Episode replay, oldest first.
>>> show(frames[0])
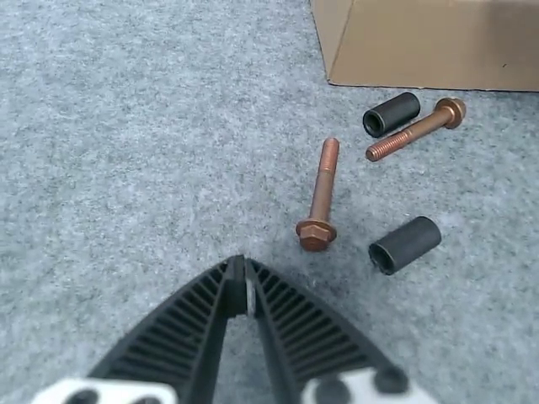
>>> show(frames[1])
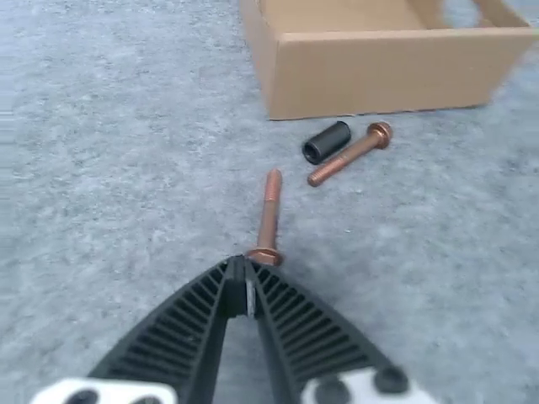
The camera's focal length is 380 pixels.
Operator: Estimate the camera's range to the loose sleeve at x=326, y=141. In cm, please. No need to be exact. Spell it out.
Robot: twenty-six centimetres
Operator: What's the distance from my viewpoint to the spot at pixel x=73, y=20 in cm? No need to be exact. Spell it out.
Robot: thirty-four centimetres
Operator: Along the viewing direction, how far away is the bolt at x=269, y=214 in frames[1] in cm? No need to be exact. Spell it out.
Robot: twenty-three centimetres
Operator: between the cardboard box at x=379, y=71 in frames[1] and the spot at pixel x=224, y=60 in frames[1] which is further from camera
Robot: the spot at pixel x=224, y=60 in frames[1]
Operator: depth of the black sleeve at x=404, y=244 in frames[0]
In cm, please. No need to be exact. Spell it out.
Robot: nineteen centimetres
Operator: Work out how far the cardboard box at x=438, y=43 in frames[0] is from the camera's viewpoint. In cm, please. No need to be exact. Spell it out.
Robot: twenty-four centimetres
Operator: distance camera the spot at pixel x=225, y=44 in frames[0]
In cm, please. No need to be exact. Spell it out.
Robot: twenty-eight centimetres
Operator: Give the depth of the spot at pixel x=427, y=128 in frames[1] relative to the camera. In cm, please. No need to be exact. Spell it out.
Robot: thirty centimetres
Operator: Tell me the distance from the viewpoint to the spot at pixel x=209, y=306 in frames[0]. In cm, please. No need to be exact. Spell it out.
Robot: ten centimetres
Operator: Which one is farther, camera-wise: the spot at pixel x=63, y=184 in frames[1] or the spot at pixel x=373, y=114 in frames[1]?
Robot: the spot at pixel x=373, y=114 in frames[1]
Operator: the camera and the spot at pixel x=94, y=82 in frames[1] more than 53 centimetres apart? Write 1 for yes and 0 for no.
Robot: 0
